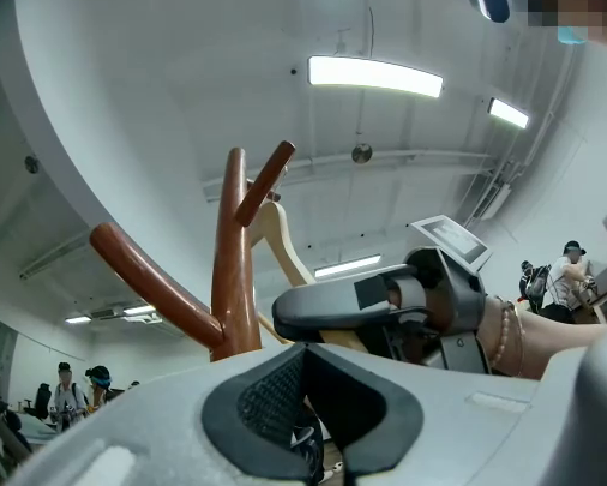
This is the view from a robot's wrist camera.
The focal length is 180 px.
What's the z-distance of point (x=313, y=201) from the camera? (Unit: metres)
2.5
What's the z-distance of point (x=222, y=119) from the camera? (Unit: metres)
1.6
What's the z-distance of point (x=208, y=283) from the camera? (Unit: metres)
1.7
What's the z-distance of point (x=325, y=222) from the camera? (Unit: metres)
2.9
